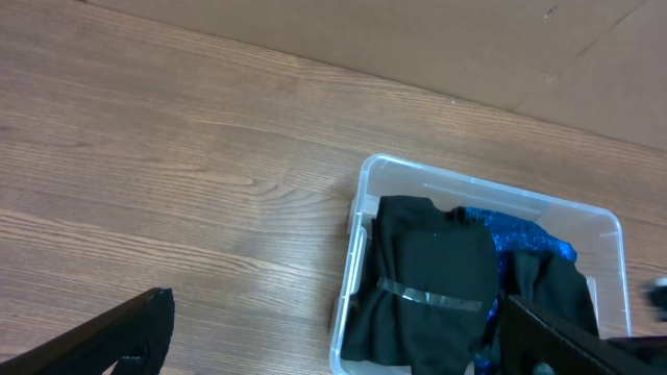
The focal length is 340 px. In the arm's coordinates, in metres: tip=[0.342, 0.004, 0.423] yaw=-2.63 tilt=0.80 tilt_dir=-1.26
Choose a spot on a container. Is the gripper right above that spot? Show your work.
Container: pixel (359, 213)
Going straight down, the gripper lands at: (275, 302)
Offset right in the image ≈ 0.093 m
Offset up in the image ≈ 0.110 m
Image right, in the arm's axes = (cos(yaw), sin(yaw)) = (cos(-2.63), sin(-2.63)) = (-0.872, -0.490)
Image up, in the arm's axes = (-sin(yaw), cos(yaw)) = (0.490, -0.872)
Move = offset right × image right + offset up × image up = 0.093 × (-0.872, -0.490) + 0.110 × (0.490, -0.872) = (-0.027, -0.141) m
Goal = tip + move = (0.342, 0.004) + (-0.027, -0.141) = (0.315, -0.137) m
Distance to move = √((-0.027)² + (-0.141)²) = 0.144 m
Lined up (within 0.02 m)? 0.144 ≥ 0.02, so no
